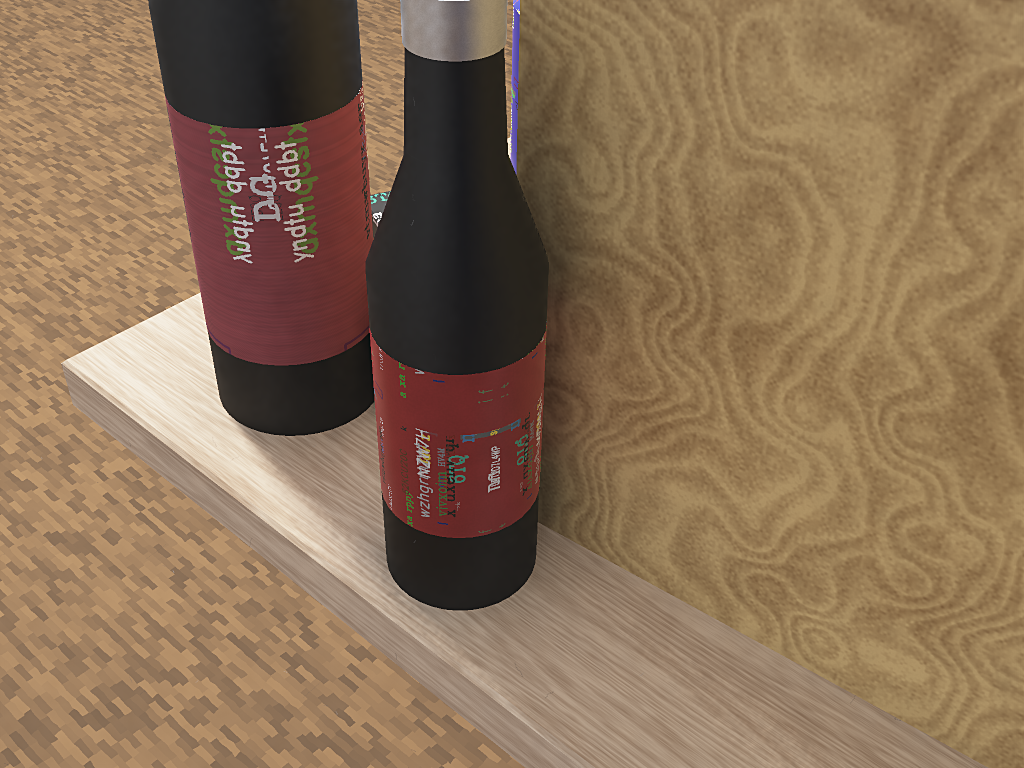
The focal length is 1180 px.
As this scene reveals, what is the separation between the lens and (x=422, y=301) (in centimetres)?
36.1

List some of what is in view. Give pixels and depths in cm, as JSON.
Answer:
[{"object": "bottle", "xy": [458, 322], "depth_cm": 36.3}]

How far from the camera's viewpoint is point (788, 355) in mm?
362

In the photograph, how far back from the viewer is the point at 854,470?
370mm

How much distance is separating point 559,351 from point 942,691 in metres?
0.17

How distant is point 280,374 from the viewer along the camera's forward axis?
0.50m

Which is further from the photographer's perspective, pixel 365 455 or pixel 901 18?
pixel 365 455

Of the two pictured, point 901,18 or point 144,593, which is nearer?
point 901,18

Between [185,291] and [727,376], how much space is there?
162.0 cm

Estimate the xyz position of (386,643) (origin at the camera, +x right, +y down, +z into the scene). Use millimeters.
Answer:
(-49, 101, 460)

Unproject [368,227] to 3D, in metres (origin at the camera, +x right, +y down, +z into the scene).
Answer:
(-0.060, -0.066, 0.493)

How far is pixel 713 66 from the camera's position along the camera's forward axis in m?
0.33

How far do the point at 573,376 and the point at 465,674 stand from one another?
11.5 cm

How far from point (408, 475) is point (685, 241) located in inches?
4.99

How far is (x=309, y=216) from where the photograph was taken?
45.8cm

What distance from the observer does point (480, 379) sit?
378mm

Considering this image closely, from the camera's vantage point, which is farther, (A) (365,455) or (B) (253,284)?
(A) (365,455)

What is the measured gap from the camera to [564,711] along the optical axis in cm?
41.4
